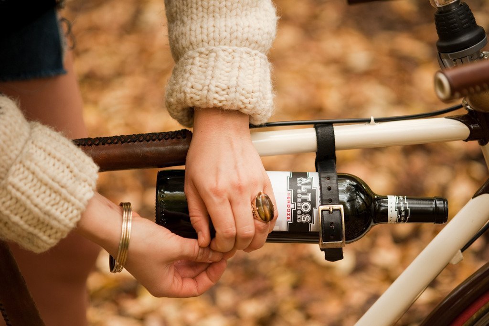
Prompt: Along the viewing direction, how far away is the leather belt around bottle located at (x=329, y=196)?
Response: 72.1 centimeters

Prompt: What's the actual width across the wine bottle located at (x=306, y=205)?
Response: 7.0 centimeters

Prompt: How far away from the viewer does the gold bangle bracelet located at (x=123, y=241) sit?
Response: 66.8 centimeters

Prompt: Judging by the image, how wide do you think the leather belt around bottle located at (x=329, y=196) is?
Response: 1.8 centimeters

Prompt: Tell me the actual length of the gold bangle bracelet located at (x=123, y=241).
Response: 6.6 centimeters

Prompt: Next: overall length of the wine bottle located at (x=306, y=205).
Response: 29.8 centimeters

